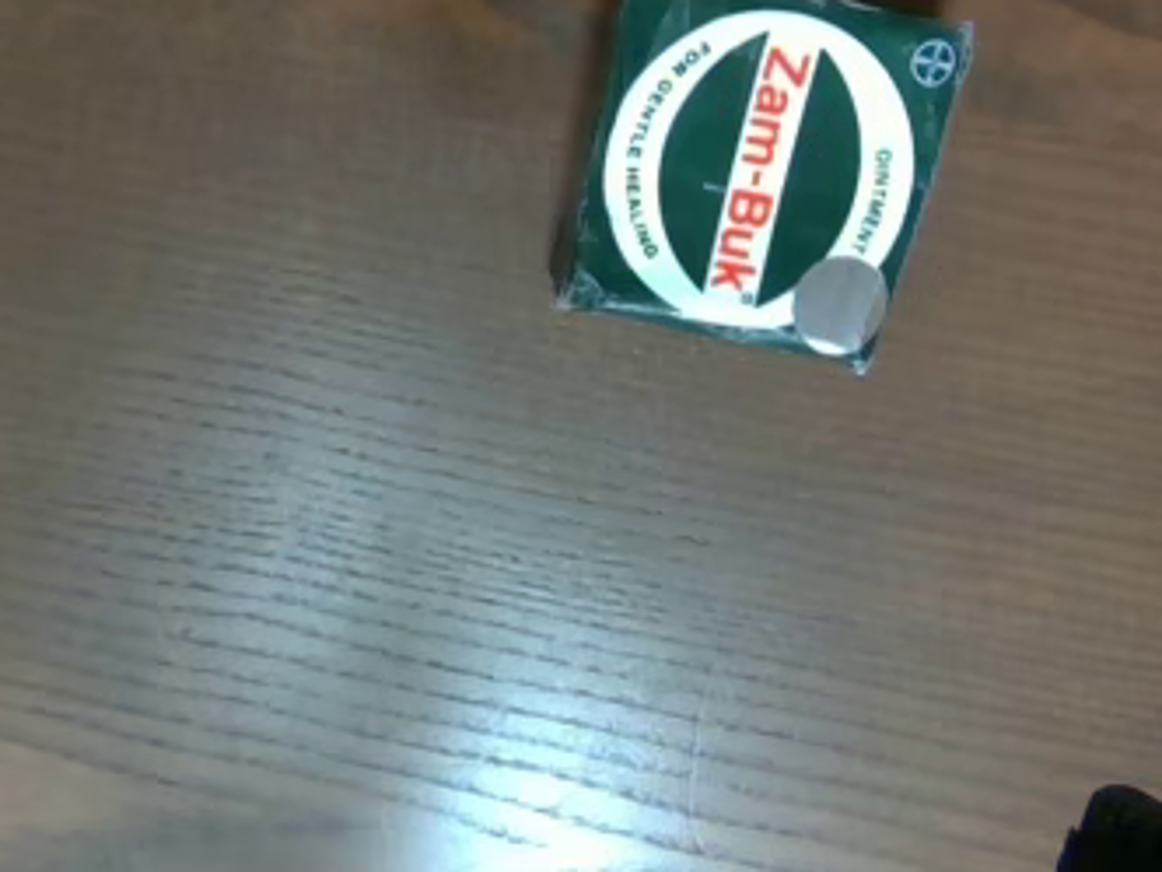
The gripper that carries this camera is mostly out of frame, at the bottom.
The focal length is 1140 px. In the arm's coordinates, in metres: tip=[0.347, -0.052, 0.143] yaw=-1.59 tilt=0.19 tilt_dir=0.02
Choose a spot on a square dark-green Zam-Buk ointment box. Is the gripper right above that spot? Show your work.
Square dark-green Zam-Buk ointment box: pixel (778, 106)
Where the gripper would land: (509, 427)
Offset right in the image ≈ 0.047 m
Offset up in the image ≈ 0.065 m
Image right, in the arm's axes = (cos(yaw), sin(yaw)) = (cos(-1.59), sin(-1.59)) = (-0.019, -1.000)
Image up, in the arm's axes = (-sin(yaw), cos(yaw)) = (1.000, -0.019)
Move = offset right × image right + offset up × image up = 0.047 × (-0.019, -1.000) + 0.065 × (1.000, -0.019) = (0.064, -0.048) m
Target = tip + move = (0.347, -0.052) + (0.064, -0.048) = (0.411, -0.100) m
Distance to move = √(0.064² + (-0.048)²) = 0.080 m
Lined up (within 0.02 m)? 0.080 ≥ 0.02, so no
